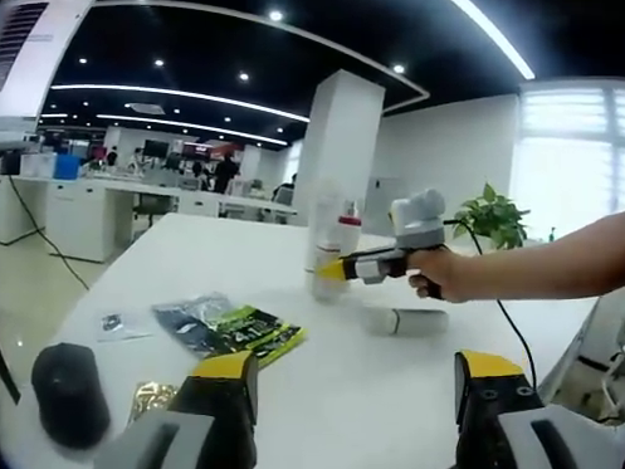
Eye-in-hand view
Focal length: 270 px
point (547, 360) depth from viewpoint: 0.221 meters
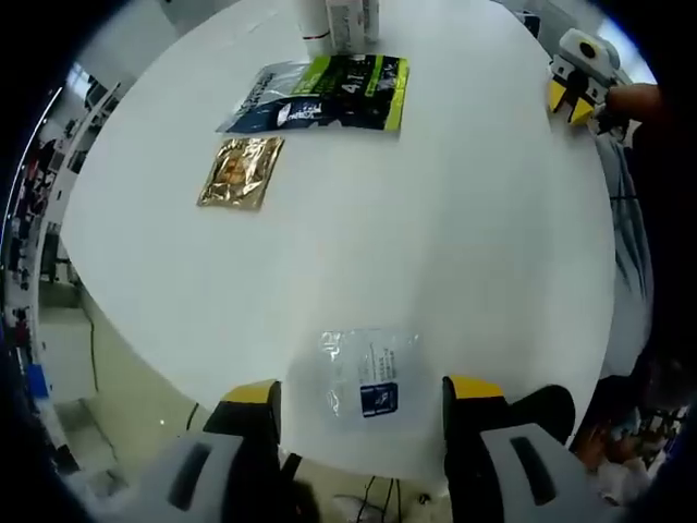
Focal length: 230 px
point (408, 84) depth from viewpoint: 0.149 meters
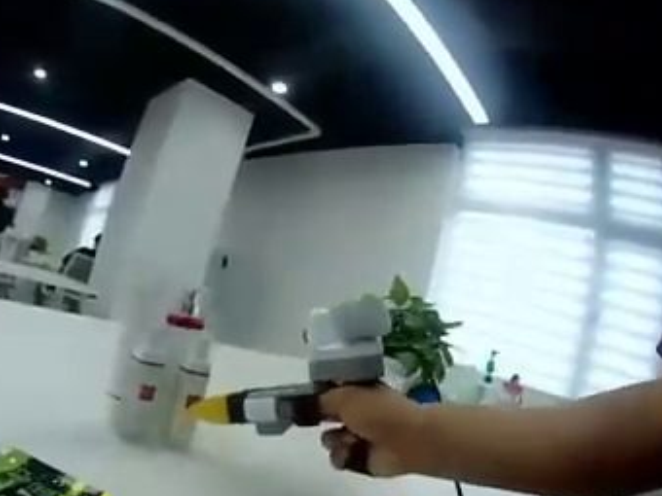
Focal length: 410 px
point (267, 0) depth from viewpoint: 2.269 meters
